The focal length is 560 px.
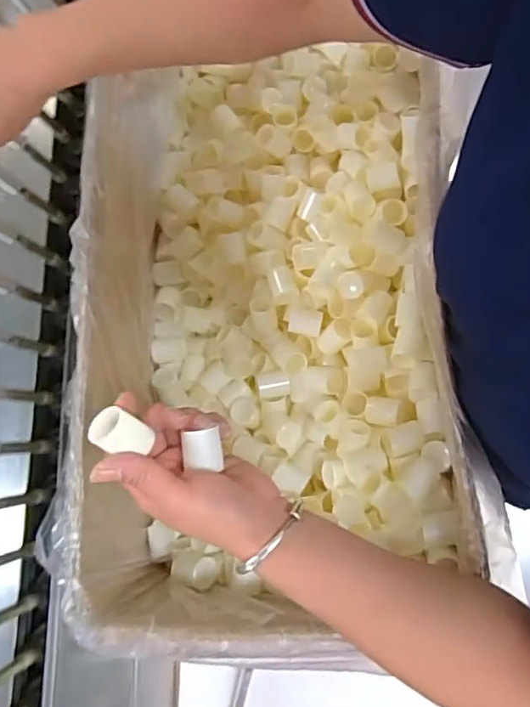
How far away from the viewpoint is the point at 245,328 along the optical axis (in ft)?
2.103

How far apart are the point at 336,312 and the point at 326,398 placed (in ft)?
0.291

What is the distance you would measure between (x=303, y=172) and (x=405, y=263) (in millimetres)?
157

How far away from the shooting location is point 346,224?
575 mm

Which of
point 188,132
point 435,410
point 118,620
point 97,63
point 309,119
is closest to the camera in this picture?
point 97,63

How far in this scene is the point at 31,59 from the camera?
418mm

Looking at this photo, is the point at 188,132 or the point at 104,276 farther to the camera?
the point at 188,132

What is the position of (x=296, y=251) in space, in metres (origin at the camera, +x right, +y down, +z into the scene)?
(0.038, -0.107, 0.579)

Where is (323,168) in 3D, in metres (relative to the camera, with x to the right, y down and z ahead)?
(0.068, -0.204, 0.602)

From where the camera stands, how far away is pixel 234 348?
635mm

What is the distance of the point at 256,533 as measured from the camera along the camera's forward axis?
393 mm

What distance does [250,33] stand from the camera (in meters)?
0.398

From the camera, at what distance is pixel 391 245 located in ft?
1.746

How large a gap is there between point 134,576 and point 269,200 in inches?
15.63

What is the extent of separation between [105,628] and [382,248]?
1.276 ft

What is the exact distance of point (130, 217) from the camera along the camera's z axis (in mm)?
573

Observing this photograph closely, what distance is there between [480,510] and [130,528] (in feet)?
1.050

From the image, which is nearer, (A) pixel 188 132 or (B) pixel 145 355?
(B) pixel 145 355

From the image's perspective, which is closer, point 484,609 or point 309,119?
point 484,609

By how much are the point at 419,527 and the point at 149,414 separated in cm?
24.2

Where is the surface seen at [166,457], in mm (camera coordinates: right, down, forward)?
(-65, 73, 429)

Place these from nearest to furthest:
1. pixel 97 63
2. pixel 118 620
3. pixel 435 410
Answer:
pixel 97 63
pixel 118 620
pixel 435 410

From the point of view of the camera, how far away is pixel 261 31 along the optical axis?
396 millimetres
